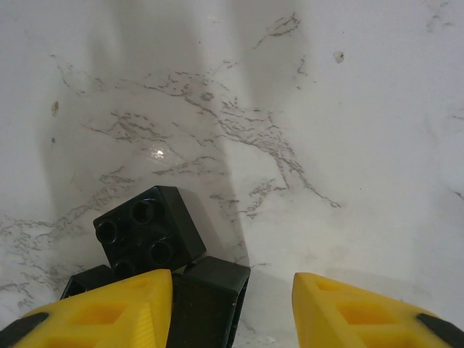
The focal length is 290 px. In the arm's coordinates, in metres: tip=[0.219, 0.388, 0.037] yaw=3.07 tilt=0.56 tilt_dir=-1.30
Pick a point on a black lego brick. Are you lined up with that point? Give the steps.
Black lego brick: pixel (148, 233)
Going straight down, the gripper lands at: (233, 286)
Offset right in the picture: about -0.033 m
Offset up in the picture: about 0.016 m
Picture right, in the arm's axes = (cos(yaw), sin(yaw)) = (cos(3.07), sin(3.07)) = (-0.997, 0.072)
Picture up, in the arm's axes = (-sin(yaw), cos(yaw)) = (-0.072, -0.997)
Move = offset right * picture right + offset up * picture up = -0.033 * (-0.997, 0.072) + 0.016 * (-0.072, -0.997) = (0.032, -0.018) m
Goal = tip + move = (0.219, 0.388) + (0.032, -0.018) = (0.251, 0.370) m
Length of the move = sqrt(0.032^2 + (-0.018)^2) = 0.037 m
Lined up (within 0.02 m)? 0.037 >= 0.02, so no
